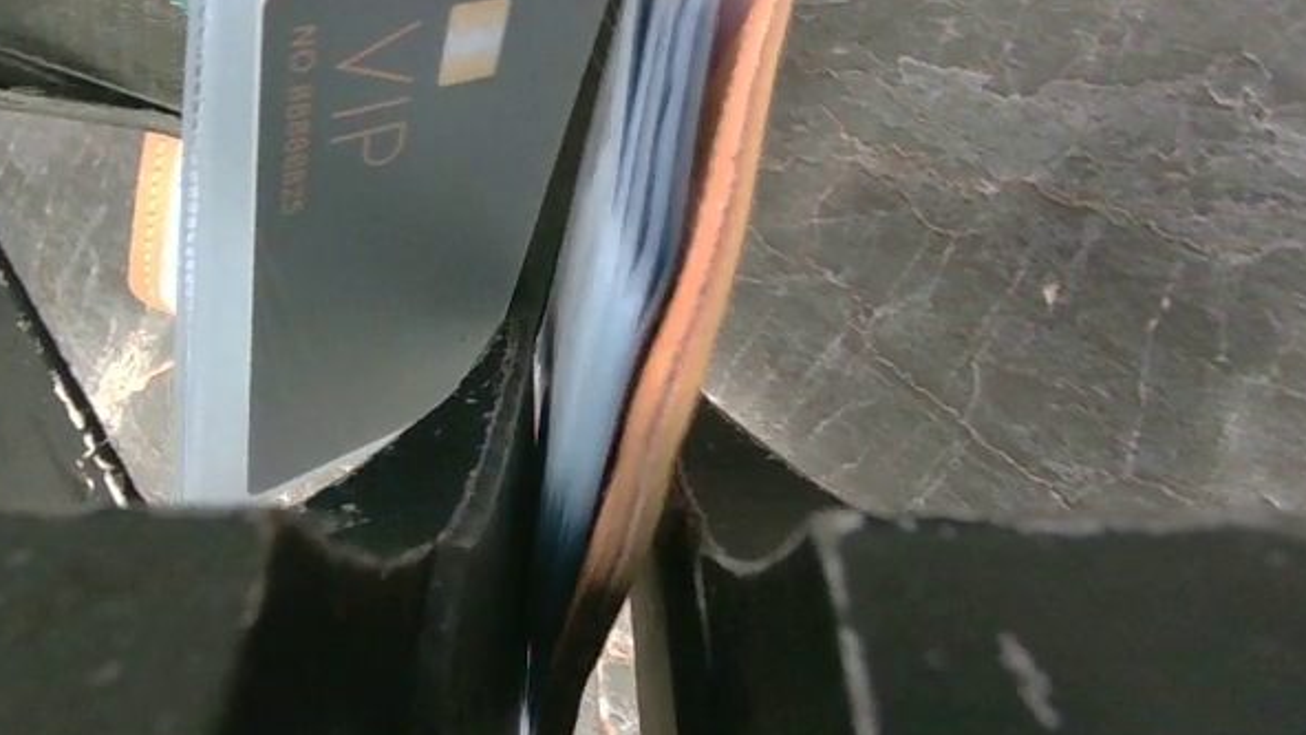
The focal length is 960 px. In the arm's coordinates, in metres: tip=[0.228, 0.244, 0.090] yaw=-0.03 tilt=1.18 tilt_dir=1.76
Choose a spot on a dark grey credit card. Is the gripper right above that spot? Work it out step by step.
Dark grey credit card: at (426, 56)
Going straight down, the gripper lands at: (752, 378)
Gap right in the picture: about 0.009 m (as if seen from straight overhead; perspective puts the point's pixel left of the landing spot)
Gap up in the picture: about 0.025 m
Picture right, in the arm's axes = (cos(yaw), sin(yaw)) = (cos(-0.03), sin(-0.03)) = (1.000, -0.030)
Picture up, in the arm's axes = (-sin(yaw), cos(yaw)) = (0.030, 1.000)
Move = gap right * picture right + gap up * picture up = 0.009 * (1.000, -0.030) + 0.025 * (0.030, 1.000) = (0.010, 0.025) m
New position = tip + move = (0.228, 0.244) + (0.010, 0.025) = (0.238, 0.269) m
Distance to move = sqrt(0.010^2 + 0.025^2) = 0.027 m
Lined up (within 0.02 m)? 0.027 >= 0.02, so no
